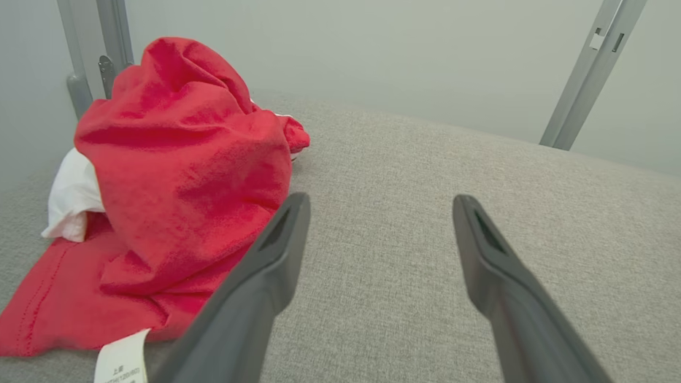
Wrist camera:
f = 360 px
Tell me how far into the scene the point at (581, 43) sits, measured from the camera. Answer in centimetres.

63.2cm

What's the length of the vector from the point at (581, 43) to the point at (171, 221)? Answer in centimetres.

76.0cm

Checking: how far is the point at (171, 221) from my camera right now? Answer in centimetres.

18.3cm

